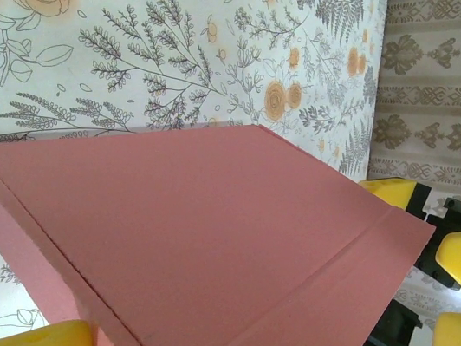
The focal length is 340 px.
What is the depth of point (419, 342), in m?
0.42
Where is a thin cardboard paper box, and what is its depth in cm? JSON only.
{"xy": [231, 269], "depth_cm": 11.9}
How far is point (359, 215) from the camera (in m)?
0.19
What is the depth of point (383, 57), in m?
0.64
